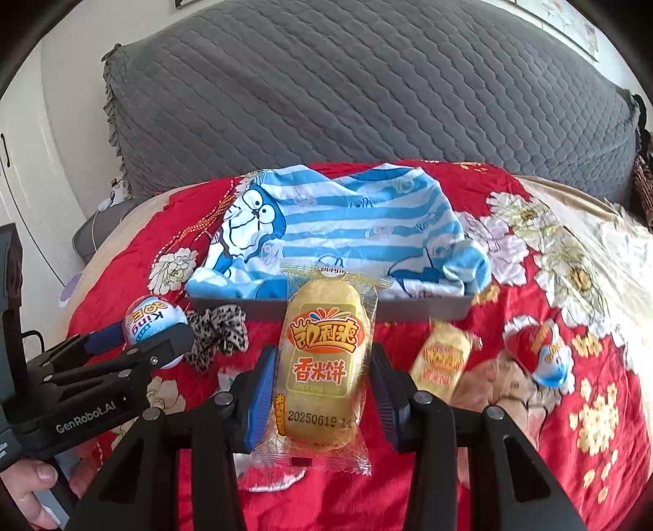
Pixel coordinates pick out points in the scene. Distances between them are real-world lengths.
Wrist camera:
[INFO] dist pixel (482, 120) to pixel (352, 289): 26 inches
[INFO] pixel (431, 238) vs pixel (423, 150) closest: pixel (431, 238)
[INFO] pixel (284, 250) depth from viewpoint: 12 inches
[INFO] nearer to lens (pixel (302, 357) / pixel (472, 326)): pixel (302, 357)
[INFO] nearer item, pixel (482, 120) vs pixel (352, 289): pixel (352, 289)
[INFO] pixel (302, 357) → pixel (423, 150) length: 24 inches
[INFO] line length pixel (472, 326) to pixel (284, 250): 9 inches
